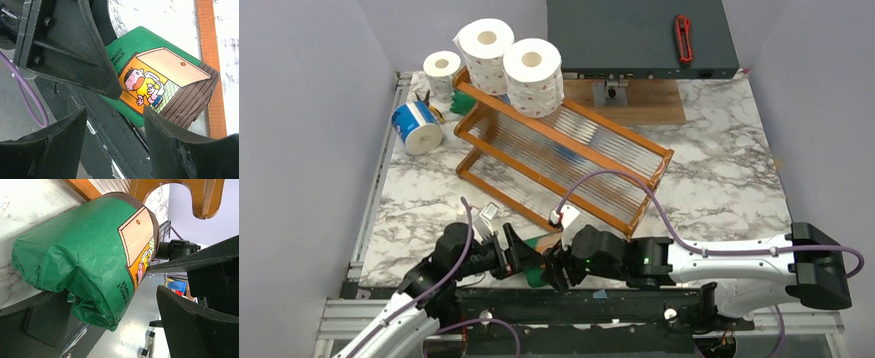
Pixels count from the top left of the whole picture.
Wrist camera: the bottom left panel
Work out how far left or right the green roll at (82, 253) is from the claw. 20 mm left
